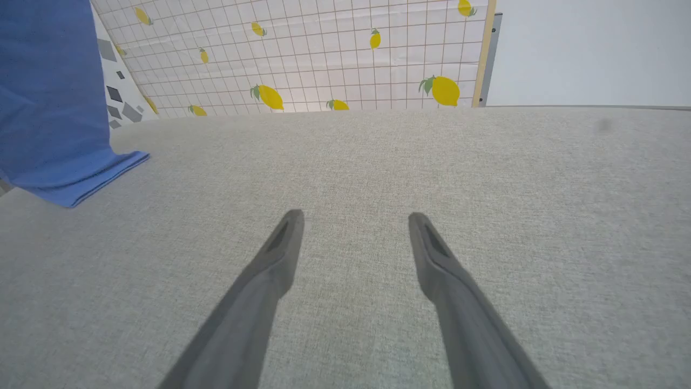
**Question:** i need the depth for the broad work table seen at x=345, y=161
A rough figure will do.
**Answer:** 257 mm

**Question:** In this picture, how far from the camera is the surface at x=524, y=297? A rough figure will do.
**Answer:** 141 mm

**Question:** please estimate depth for the surface at x=371, y=321
A rough figure will do.
**Answer:** 141 mm

**Question:** Which one is more in the foreground, the surface at x=341, y=350 or the surface at x=410, y=155?
**Answer:** the surface at x=341, y=350

**Question:** I need to know which is nearer the camera, the surface at x=550, y=63 or the surface at x=600, y=267.
**Answer:** the surface at x=600, y=267

**Question:** If I'm looking through this camera, how far away is the surface at x=442, y=253? A rough figure will do.
**Answer:** 86 mm

